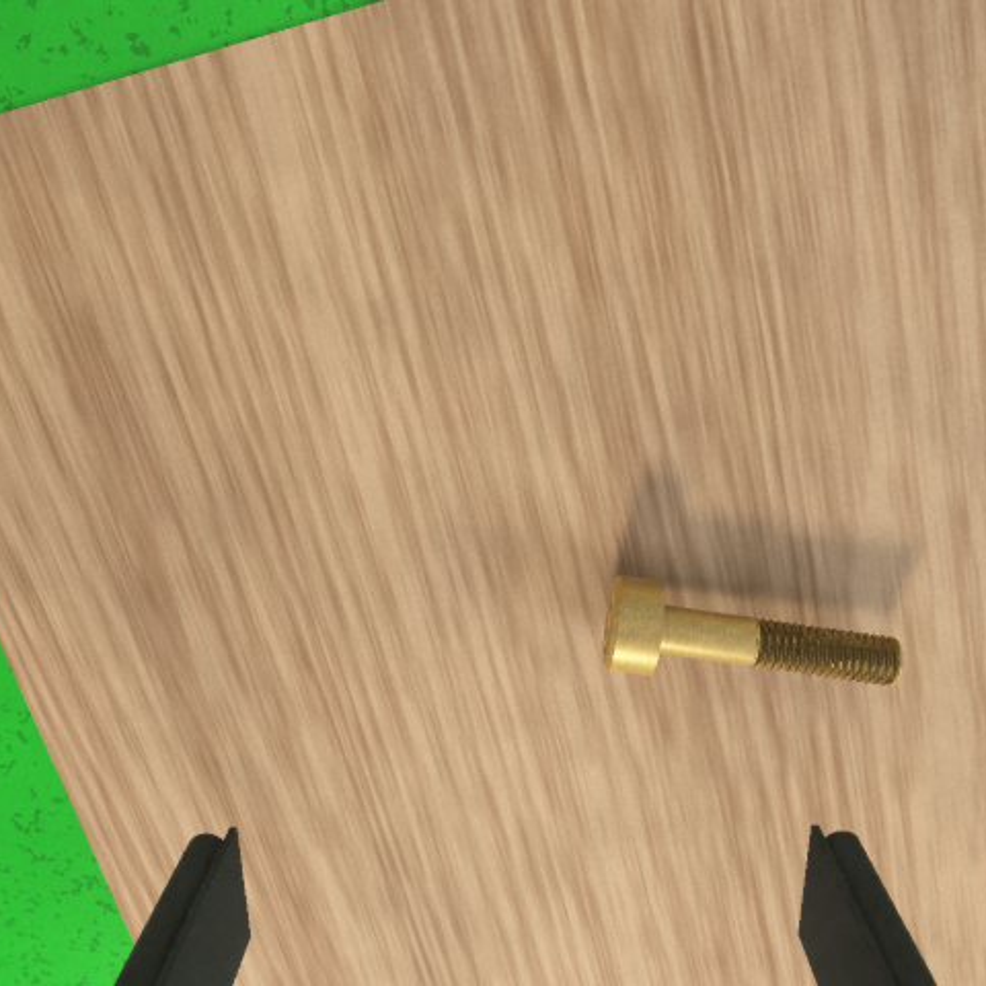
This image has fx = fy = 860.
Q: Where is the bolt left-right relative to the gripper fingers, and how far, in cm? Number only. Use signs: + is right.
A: +4
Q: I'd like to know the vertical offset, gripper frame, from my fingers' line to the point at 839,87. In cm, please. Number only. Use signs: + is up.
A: +10
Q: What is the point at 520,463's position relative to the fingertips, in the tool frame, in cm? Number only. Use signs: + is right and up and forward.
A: (+0, +3, +8)
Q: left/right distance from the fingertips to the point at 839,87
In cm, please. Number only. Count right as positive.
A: +6
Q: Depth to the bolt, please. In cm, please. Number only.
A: 17
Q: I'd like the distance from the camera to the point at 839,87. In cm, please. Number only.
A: 15
